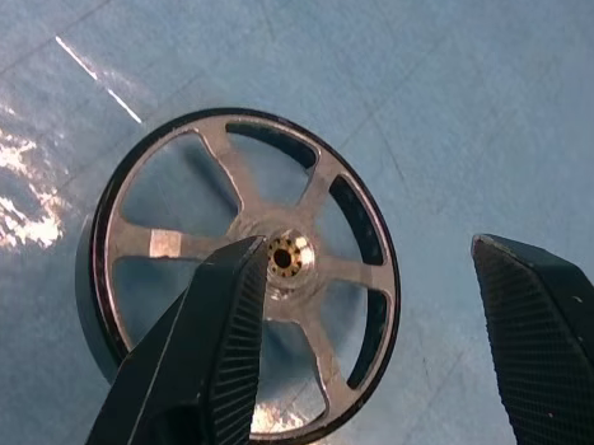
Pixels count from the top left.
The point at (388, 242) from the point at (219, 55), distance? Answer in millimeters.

About 75 mm, straight-line.

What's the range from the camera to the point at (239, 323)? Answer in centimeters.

Close to 7.6 cm.

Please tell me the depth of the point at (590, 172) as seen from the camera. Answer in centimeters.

20.5 cm or so.

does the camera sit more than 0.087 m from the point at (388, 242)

Yes.

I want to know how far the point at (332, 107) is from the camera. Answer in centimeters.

About 16.3 cm.

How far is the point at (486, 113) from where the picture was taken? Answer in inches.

About 7.4 in from the camera.

